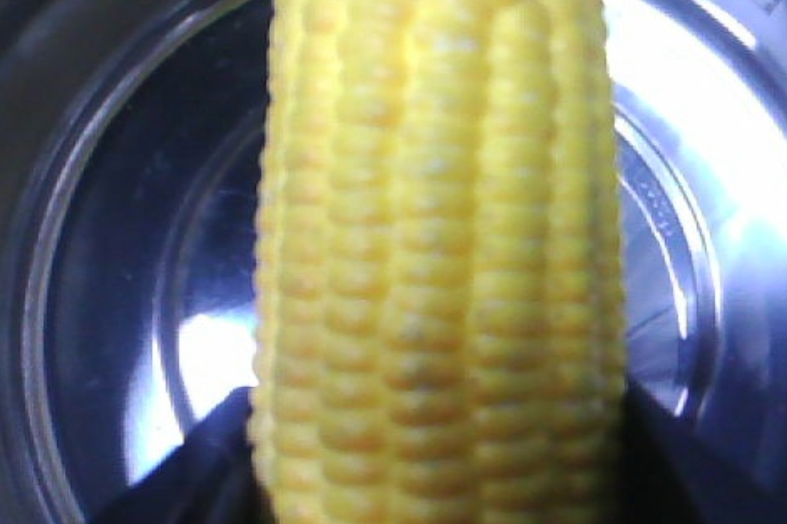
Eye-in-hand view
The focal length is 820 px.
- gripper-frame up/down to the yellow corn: 38 mm up.
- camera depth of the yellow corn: 82 mm.
